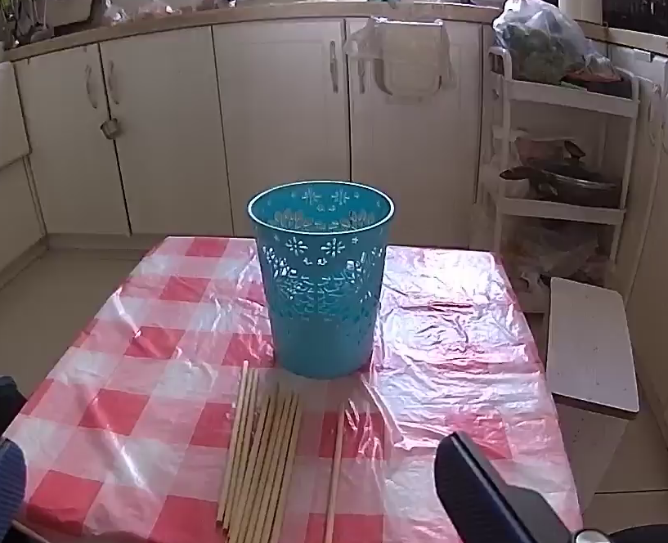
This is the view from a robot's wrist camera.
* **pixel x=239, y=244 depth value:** 74 cm.
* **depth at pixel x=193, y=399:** 45 cm.
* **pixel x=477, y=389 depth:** 47 cm.
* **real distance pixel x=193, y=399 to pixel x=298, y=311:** 13 cm.
